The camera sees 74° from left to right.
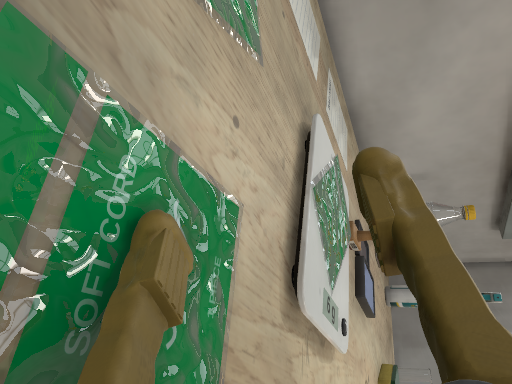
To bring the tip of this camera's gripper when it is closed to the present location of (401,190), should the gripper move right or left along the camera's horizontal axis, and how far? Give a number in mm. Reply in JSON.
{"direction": "right", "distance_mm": 39}

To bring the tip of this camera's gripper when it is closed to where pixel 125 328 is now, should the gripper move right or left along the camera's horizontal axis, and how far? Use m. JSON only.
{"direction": "left", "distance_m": 0.039}

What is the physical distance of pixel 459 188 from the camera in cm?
85.8

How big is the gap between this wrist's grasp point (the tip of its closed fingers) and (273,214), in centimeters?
13.5

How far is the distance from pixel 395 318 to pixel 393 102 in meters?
0.79

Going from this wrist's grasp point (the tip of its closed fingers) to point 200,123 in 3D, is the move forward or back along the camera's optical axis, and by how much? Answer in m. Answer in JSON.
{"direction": "forward", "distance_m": 0.052}

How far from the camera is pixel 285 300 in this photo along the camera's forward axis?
27.2cm

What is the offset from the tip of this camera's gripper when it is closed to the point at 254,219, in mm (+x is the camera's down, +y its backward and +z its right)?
(11, -102, -5)

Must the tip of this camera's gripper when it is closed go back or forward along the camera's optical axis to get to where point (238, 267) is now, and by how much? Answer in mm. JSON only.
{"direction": "forward", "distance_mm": 73}

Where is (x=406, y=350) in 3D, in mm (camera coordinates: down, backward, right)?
(501, -1082, 475)

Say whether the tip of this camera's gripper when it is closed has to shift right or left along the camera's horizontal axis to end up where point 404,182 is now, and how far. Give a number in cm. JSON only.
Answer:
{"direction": "right", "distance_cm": 4.2}

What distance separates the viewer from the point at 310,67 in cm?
44.3

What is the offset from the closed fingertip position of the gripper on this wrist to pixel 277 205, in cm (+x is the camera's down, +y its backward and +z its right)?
(0.3, -14.5, 1.3)

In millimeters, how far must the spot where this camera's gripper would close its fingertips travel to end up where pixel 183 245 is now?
36

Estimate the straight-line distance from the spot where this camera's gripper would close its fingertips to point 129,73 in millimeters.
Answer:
81

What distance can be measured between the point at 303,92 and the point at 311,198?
150 mm

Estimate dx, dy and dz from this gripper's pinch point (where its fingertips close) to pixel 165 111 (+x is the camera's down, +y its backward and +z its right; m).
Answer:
(-0.046, -0.026, -0.047)

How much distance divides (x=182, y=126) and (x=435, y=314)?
140 millimetres

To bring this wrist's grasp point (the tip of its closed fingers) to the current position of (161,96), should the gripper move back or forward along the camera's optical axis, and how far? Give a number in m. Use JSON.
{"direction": "forward", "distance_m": 0.024}

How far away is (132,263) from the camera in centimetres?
11.6
